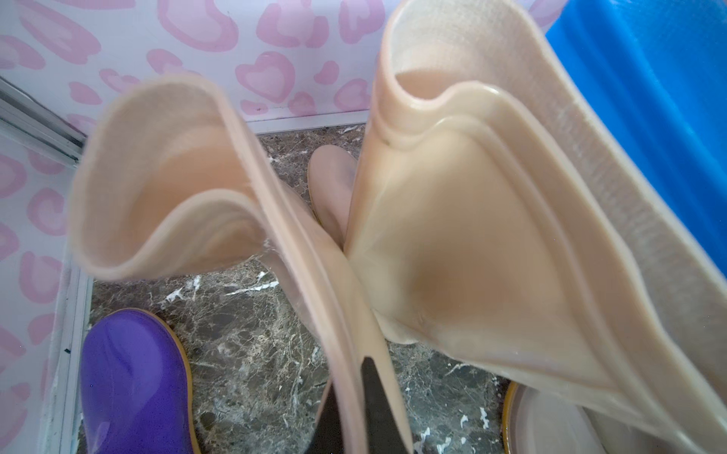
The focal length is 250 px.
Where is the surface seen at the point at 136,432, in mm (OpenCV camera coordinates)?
(-186, 164, 215)

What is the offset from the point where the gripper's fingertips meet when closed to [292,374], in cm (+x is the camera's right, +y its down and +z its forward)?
(-7.2, 11.1, 19.9)

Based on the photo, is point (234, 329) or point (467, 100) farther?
point (234, 329)

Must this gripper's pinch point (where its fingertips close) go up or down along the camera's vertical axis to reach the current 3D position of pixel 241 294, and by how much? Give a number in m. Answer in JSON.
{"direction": "down", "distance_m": 0.028}

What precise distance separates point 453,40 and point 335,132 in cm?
30.9

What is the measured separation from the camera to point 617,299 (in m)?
0.07

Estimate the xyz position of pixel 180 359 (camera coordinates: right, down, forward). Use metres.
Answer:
(-0.193, 0.138, 0.280)

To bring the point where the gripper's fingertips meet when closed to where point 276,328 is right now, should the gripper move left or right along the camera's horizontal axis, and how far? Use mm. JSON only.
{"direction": "left", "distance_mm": 95}

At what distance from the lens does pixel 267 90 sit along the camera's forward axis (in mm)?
350

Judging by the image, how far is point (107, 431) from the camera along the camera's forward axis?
210 millimetres

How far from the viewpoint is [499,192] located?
0.307ft

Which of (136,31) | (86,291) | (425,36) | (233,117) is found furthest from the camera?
(86,291)

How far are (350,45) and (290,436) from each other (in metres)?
0.43

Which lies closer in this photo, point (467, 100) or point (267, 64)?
point (467, 100)

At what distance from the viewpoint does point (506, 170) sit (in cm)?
8.8

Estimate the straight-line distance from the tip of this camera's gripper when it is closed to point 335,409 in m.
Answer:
0.03

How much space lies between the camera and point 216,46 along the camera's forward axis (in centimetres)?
28.3

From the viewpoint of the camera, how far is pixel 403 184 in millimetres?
112

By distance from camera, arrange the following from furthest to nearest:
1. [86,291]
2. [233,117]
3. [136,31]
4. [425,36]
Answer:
[86,291], [136,31], [425,36], [233,117]

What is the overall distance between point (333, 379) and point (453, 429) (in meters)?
0.31

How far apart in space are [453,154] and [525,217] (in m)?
0.03

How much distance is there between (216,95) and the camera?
62mm

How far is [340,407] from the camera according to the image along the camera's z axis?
6.3 cm

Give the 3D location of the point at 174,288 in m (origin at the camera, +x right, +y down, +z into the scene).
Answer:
(-0.221, 0.071, 0.312)

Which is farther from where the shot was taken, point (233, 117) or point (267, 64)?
point (267, 64)

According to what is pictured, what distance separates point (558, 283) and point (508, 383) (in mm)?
296

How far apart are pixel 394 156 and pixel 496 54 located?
0.147 ft
